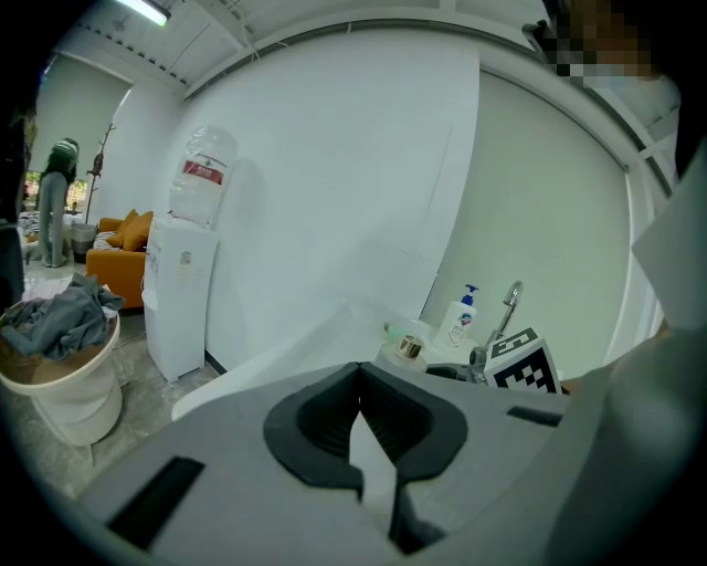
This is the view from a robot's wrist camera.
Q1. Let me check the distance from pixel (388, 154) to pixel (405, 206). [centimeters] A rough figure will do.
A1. Looks like 22 cm.

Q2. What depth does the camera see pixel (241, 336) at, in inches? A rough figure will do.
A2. Around 29 in.

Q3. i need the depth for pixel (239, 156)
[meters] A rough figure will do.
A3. Approximately 0.72 m.

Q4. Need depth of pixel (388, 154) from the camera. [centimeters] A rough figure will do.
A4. Its depth is about 52 cm.

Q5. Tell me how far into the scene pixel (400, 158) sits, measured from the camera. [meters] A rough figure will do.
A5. About 0.51 m.

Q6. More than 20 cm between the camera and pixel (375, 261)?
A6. Yes.

